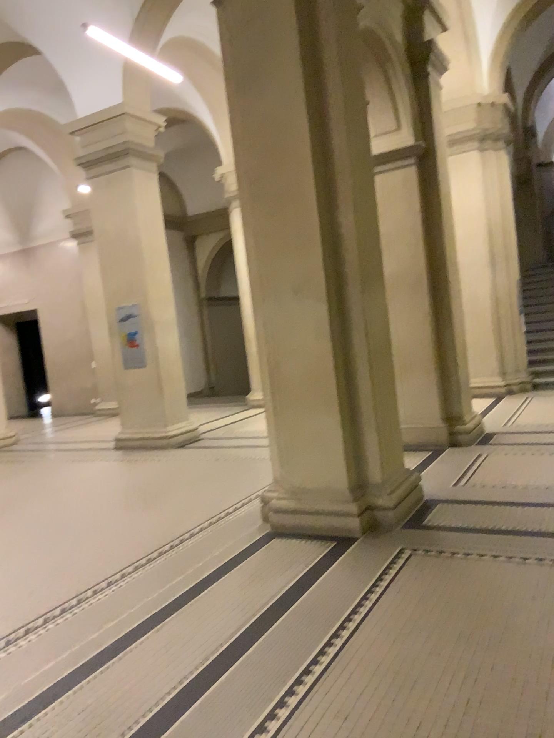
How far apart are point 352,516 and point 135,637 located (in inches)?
68.1

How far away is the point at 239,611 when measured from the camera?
10.6 ft

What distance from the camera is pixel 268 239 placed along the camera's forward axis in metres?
4.39

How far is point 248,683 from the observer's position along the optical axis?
2.56 m

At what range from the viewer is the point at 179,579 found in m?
3.78

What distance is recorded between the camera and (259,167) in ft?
14.3

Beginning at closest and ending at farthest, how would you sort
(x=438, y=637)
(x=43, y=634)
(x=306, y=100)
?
1. (x=438, y=637)
2. (x=43, y=634)
3. (x=306, y=100)

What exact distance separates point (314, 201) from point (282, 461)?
188 cm

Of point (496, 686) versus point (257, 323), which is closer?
point (496, 686)

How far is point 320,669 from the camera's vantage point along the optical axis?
260 centimetres

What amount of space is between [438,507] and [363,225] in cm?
217

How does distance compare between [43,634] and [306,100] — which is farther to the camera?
[306,100]

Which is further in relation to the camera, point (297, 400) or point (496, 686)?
point (297, 400)

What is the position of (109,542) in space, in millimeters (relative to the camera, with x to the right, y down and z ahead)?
(-1255, 1369, 4648)

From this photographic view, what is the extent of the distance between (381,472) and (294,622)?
1.63 m

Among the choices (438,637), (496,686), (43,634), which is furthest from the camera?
(43,634)

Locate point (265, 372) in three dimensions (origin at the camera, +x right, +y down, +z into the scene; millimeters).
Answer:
(-76, 81, 4551)

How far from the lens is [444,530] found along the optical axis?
4129 mm

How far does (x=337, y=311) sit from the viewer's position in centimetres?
430

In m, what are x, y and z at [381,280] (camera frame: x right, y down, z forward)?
(0.79, -0.61, 4.63)

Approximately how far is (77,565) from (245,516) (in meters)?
1.34

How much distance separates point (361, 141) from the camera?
14.6 ft

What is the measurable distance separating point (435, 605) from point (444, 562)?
57 cm
